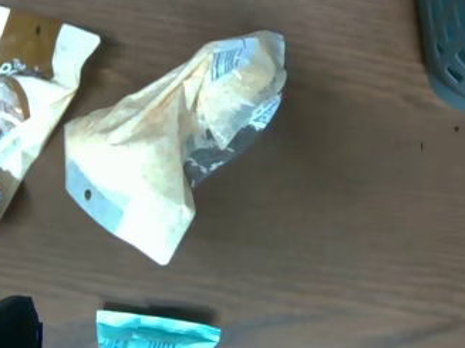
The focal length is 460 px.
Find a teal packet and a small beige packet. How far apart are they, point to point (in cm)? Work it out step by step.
Teal packet: pixel (151, 345), depth ≈ 29.2 cm
Small beige packet: pixel (145, 147), depth ≈ 31.5 cm
Offset in the image plane ≈ 12.7 cm
Depth offset = 31.5 - 29.2 = 2.3 cm
Total distance = sqrt(offset in the image plane^2 + depth offset^2) = sqrt(12.7^2 + 2.3^2) = 12.9 cm
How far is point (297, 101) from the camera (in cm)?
40.3
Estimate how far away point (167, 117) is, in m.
0.330
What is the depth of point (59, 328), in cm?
32.8
